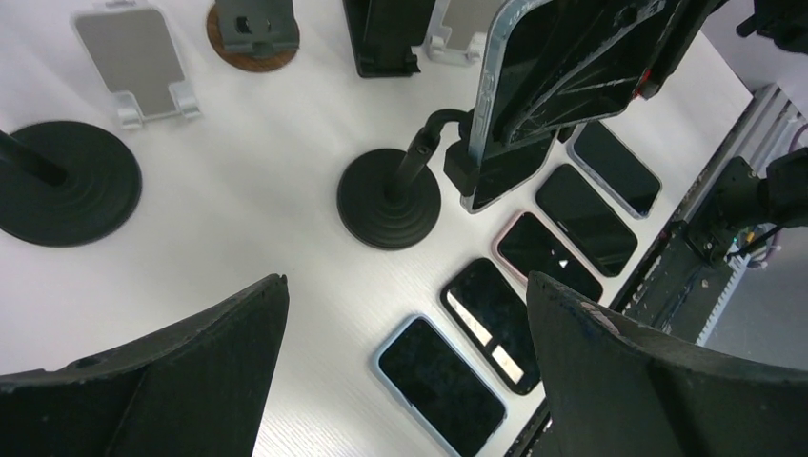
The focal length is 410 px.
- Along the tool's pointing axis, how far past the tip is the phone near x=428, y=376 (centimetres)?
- 7 cm
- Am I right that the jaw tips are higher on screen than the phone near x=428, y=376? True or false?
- True
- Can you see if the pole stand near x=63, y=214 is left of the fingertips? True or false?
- True
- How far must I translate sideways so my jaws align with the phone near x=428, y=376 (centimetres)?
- Right by 2 cm
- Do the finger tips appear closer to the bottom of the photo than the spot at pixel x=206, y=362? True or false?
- False
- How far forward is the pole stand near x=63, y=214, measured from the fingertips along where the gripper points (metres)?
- 0.15 m
